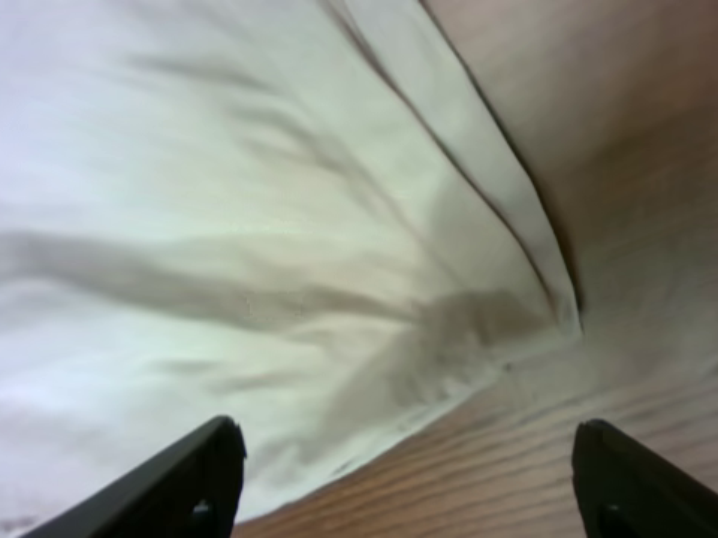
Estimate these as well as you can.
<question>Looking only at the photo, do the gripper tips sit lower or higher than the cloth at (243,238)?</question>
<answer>lower</answer>
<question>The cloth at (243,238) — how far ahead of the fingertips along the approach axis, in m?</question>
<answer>0.130 metres</answer>
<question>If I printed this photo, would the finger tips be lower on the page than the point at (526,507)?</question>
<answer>no</answer>
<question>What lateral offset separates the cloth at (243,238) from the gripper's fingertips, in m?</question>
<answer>0.074 metres to the left</answer>
